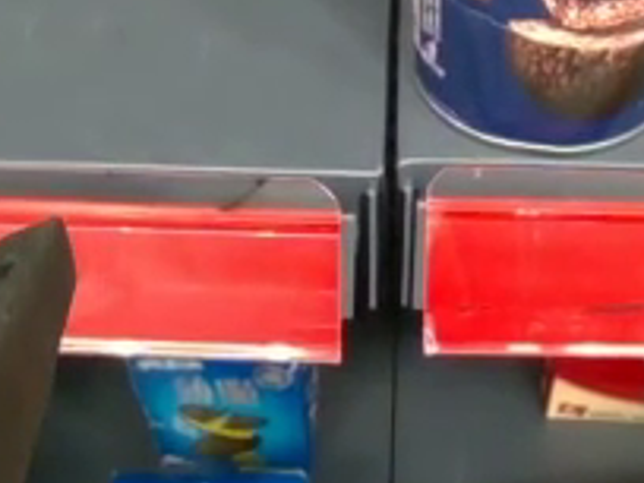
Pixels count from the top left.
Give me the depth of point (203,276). 26.5 cm.
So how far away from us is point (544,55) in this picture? 23.5 cm.
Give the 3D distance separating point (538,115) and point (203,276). 9.3 cm.
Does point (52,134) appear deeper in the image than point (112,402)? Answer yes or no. No.
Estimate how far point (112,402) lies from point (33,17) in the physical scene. 45.6 cm.
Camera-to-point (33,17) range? 29.7 cm.
